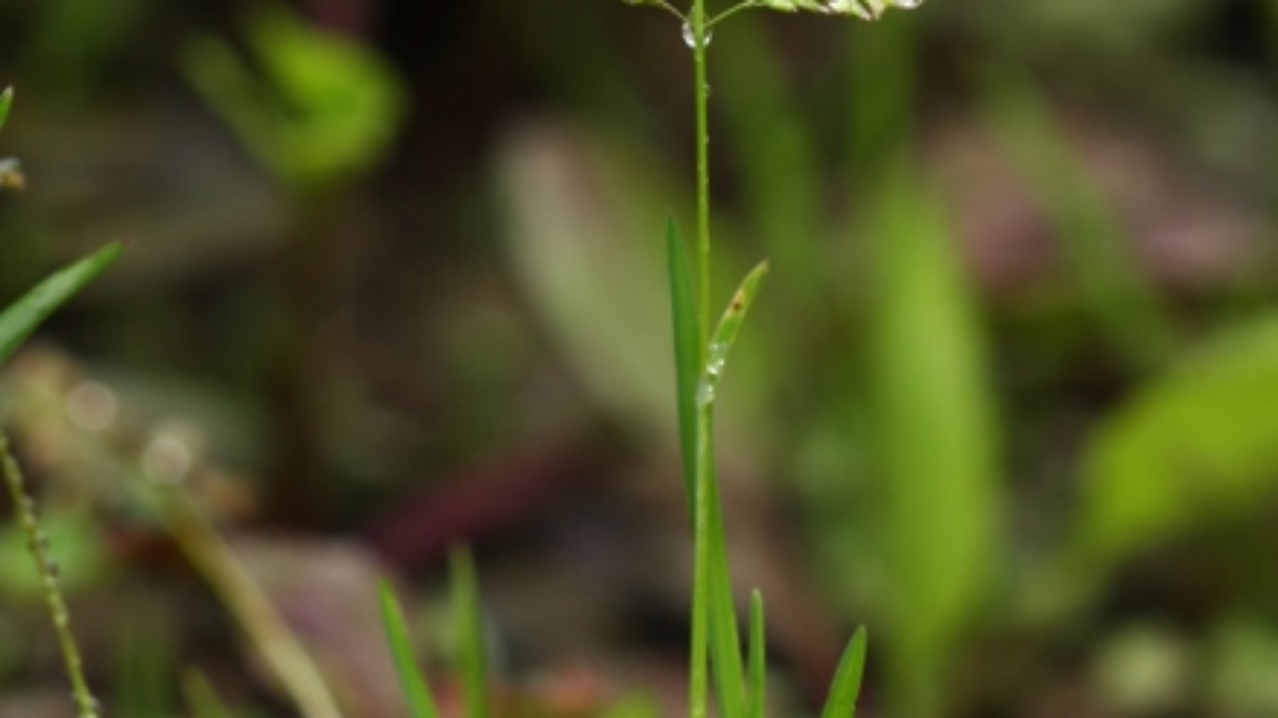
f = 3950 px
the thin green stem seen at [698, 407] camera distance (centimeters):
23.5
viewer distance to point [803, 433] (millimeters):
410
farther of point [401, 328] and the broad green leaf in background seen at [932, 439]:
point [401, 328]
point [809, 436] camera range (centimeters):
41.0
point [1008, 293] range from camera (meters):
0.406
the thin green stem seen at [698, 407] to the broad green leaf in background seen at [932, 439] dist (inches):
5.1
